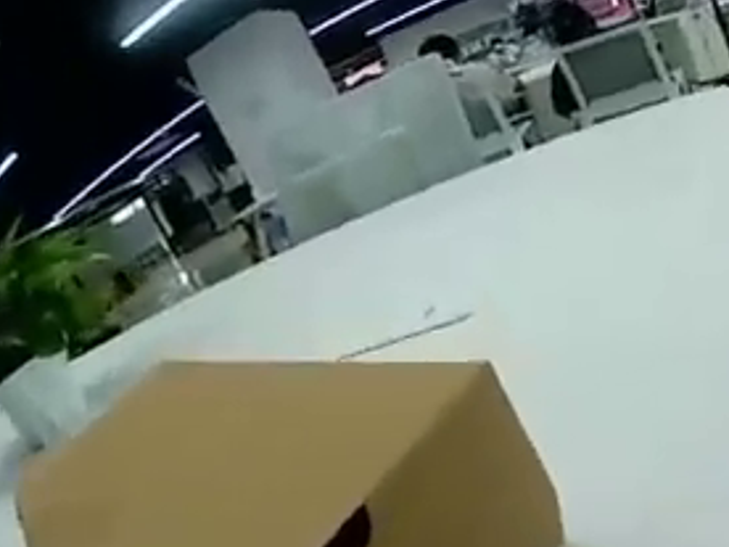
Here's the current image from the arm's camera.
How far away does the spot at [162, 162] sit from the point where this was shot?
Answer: 5.477 m
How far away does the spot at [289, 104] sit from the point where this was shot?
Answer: 5.050 m
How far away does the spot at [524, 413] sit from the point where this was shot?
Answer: 0.288 m
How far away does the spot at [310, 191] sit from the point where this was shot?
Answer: 1.211 m
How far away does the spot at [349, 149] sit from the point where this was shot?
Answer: 1.174 m
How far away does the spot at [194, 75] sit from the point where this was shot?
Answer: 5.050 m
